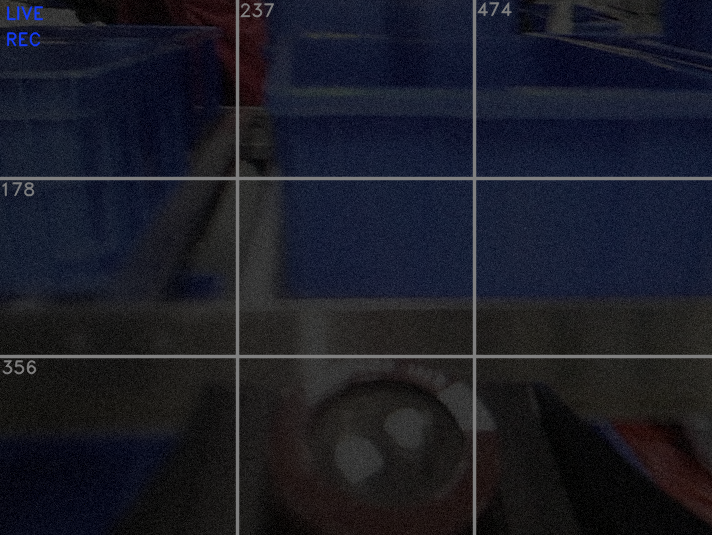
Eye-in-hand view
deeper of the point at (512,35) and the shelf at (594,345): The point at (512,35)
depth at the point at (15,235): 50 centimeters
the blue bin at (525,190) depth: 48 centimeters
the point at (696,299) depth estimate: 51 centimeters
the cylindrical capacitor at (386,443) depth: 9 centimeters
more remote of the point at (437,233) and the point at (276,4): The point at (276,4)
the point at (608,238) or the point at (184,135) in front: The point at (608,238)
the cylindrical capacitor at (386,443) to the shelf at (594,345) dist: 45 centimeters
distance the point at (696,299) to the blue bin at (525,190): 16 centimeters
